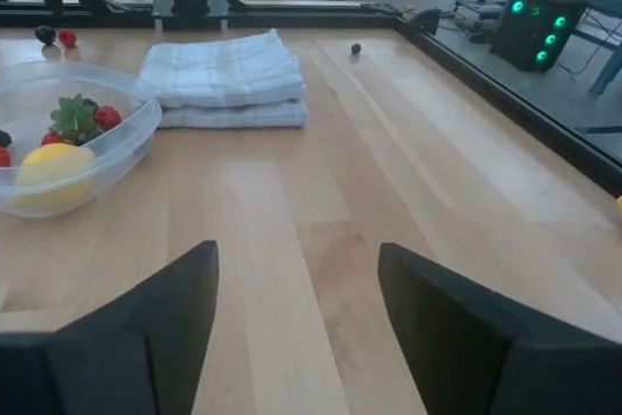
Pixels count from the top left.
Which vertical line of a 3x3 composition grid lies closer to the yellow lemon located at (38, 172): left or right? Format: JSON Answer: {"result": "left"}
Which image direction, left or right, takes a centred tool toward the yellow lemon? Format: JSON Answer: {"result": "left"}
